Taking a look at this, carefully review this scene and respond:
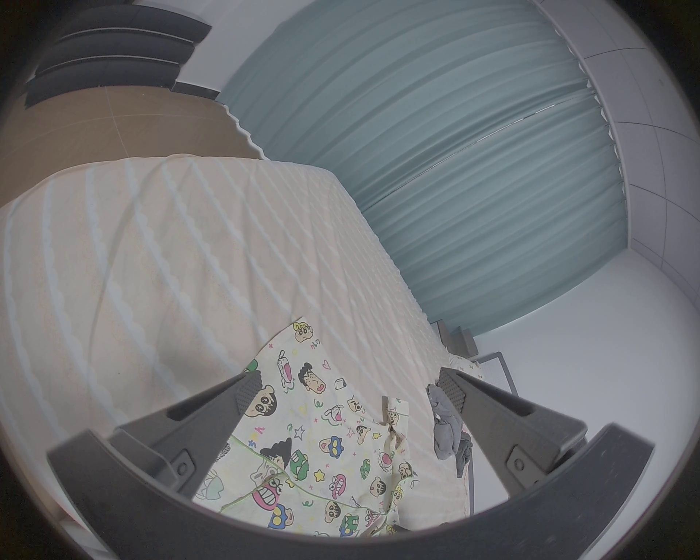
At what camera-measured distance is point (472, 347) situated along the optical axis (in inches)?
61.87

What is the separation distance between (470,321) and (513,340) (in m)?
0.47

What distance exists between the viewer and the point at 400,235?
139.1 cm

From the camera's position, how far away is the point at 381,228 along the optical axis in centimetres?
139.4

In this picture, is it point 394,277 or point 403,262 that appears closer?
point 394,277

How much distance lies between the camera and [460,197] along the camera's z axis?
1.15 meters

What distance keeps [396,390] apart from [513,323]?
1.79 m

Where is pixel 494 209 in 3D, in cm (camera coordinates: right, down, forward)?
(106.7, -50.6, 112.0)

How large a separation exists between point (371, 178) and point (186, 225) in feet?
4.02

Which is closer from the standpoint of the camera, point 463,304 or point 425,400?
point 425,400

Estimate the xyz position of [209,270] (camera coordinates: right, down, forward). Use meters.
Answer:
(-0.213, -0.013, 0.250)

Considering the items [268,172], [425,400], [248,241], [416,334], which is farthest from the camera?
[416,334]

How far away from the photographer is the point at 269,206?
440mm

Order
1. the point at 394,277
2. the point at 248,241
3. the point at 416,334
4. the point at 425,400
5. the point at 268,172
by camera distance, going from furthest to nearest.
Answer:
the point at 394,277 → the point at 416,334 → the point at 425,400 → the point at 268,172 → the point at 248,241

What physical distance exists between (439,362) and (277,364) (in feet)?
3.85

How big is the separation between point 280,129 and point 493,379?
2.61 metres

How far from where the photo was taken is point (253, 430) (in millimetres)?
189

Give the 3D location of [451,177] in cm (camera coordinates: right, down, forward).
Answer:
(70.4, -69.6, 109.3)

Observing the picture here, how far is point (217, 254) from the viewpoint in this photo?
27.1 centimetres

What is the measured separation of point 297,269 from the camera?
0.42 metres

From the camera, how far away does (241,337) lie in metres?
0.25

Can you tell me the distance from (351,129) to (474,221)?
109.1 cm

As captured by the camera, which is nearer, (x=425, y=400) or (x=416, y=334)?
(x=425, y=400)
